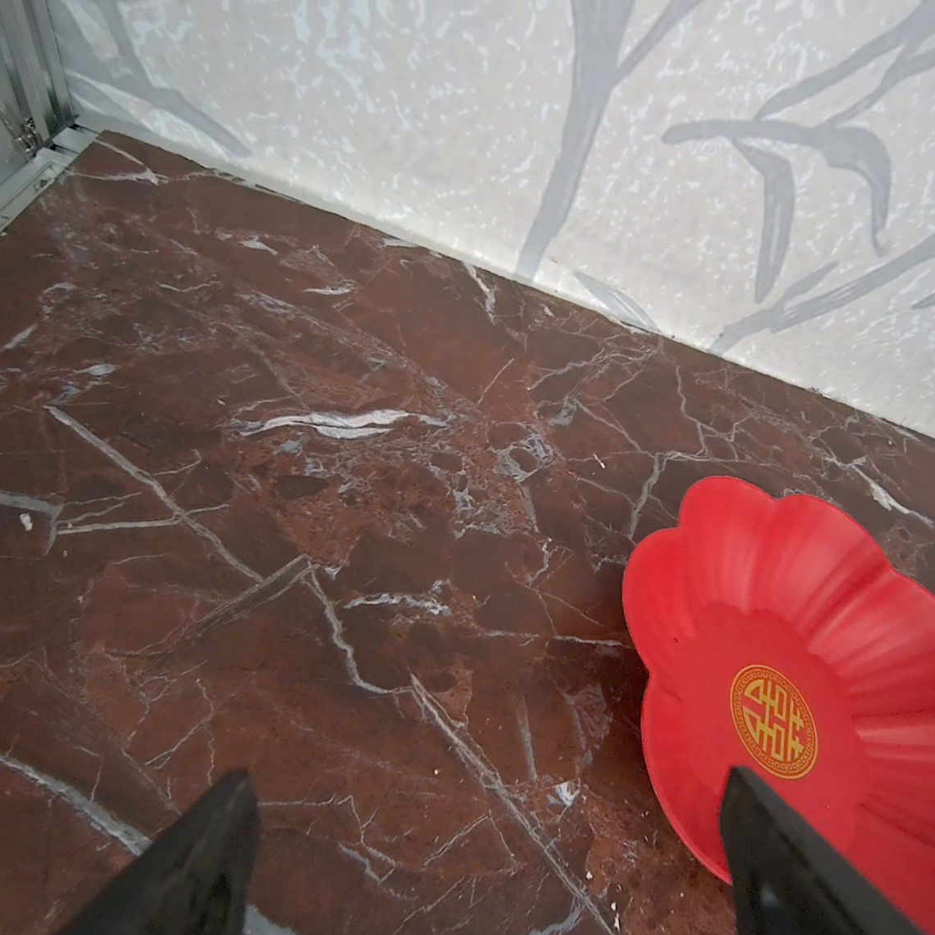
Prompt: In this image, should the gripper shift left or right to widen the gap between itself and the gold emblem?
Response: left

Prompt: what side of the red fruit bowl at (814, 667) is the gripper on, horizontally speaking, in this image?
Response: left

